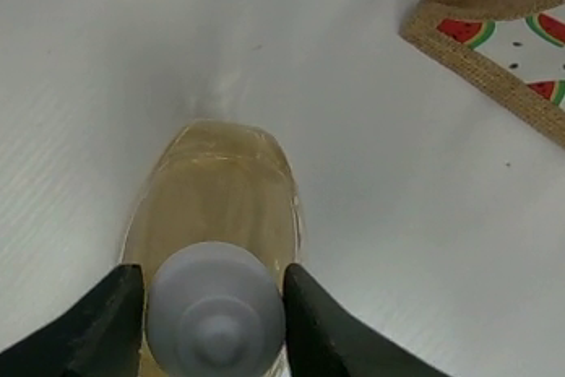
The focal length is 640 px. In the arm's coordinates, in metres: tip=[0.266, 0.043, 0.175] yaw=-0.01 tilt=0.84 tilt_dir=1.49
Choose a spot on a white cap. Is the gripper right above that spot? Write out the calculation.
White cap: at (215, 327)
Going straight down, the gripper lands at: (207, 280)
Error right in the image ≈ 0.000 m
Error up in the image ≈ -0.005 m
Image right, in the arm's axes = (cos(yaw), sin(yaw)) = (cos(-0.01), sin(-0.01)) = (1.000, -0.010)
Image up, in the arm's axes = (-sin(yaw), cos(yaw)) = (0.010, 1.000)
Move = error right × image right + error up × image up = 0.000 × (1.000, -0.010) + (-0.005) × (0.010, 1.000) = (0.000, -0.005) m
Goal = tip + move = (0.266, 0.043) + (0.000, -0.005) = (0.266, 0.038) m
Distance to move = √(0.000² + (-0.005)²) = 0.005 m
Lined up (within 0.02 m)? 0.005 < 0.02, so yes
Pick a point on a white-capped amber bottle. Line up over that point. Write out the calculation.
White-capped amber bottle: at (221, 186)
Going straight down, the gripper lands at: (207, 280)
Error right in the image ≈ 0.006 m
Error up in the image ≈ 0.022 m
Image right, in the arm's axes = (cos(yaw), sin(yaw)) = (cos(-0.01), sin(-0.01)) = (1.000, -0.010)
Image up, in the arm's axes = (-sin(yaw), cos(yaw)) = (0.010, 1.000)
Move = error right × image right + error up × image up = 0.006 × (1.000, -0.010) + 0.022 × (0.010, 1.000) = (0.006, 0.022) m
Goal = tip + move = (0.266, 0.043) + (0.006, 0.022) = (0.272, 0.065) m
Distance to move = √(0.006² + 0.022²) = 0.023 m
Already lined up (within 0.02 m)? 0.023 ≥ 0.02, so no
